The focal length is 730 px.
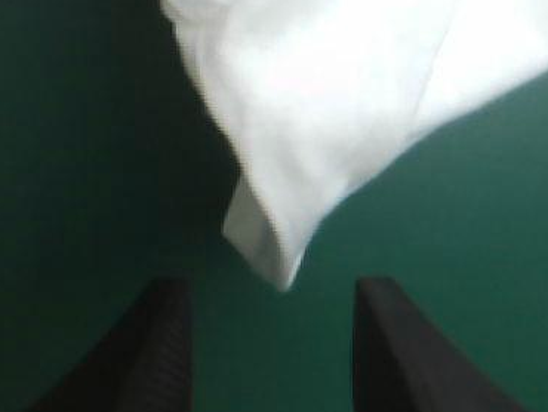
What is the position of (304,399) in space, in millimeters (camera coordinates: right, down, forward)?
(7, 44, 172)

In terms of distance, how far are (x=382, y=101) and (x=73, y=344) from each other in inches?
3.41

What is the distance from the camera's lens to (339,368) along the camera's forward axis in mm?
171

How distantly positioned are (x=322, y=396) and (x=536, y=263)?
0.06 meters

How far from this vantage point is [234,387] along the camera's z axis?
16.8 centimetres

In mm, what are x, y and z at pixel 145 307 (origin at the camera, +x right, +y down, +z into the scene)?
(-18, 14, 104)

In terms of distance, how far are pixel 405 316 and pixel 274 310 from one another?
64 millimetres

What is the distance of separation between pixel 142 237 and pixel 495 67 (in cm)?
7.8

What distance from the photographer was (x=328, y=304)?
0.17 m

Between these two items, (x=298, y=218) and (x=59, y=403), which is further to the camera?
(x=298, y=218)

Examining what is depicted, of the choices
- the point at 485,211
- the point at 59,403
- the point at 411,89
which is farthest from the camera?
the point at 485,211

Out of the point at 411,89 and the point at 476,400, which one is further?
the point at 411,89

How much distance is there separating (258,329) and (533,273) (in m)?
0.07

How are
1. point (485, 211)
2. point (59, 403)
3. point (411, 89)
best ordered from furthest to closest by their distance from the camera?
point (485, 211)
point (411, 89)
point (59, 403)

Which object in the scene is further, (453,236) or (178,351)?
(453,236)

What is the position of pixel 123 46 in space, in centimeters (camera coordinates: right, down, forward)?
(-2.9, -3.1, 14.1)

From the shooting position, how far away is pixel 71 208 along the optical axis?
149mm

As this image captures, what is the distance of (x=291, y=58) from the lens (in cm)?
10.5

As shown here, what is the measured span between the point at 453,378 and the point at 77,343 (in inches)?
3.71

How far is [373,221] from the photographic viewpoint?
6.35 inches

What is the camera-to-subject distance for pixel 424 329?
0.10 m

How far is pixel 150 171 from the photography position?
150 mm

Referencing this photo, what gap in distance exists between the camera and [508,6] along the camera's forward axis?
13.5 cm
